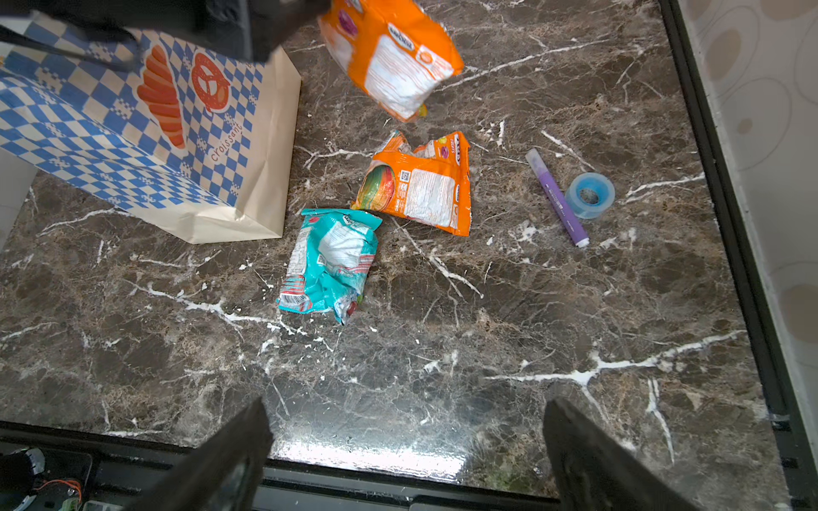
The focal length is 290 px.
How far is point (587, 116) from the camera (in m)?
0.389
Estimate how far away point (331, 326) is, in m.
0.369
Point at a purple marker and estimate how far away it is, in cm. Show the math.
Pixel: (557, 199)
Edges: (529, 151), (584, 246)
Apparent span = √((584 - 529)² + (246 - 151)²) = 110 px
Actual span ≈ 13.3 cm
Depth = focal length × actual span / apparent span = 290 × 13.3 / 110 = 35.1 cm
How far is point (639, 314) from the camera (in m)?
0.314
